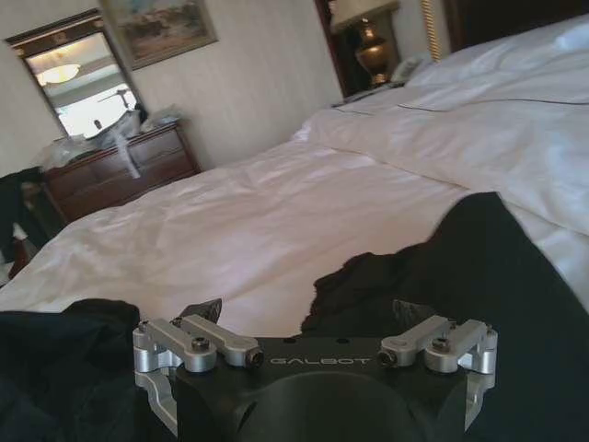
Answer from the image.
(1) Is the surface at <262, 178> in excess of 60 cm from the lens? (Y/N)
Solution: Y
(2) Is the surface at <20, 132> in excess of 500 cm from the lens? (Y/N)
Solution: N
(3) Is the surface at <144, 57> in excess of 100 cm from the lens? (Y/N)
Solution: Y
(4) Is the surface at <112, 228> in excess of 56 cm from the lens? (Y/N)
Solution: Y
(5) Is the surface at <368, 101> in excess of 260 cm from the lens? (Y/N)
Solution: N
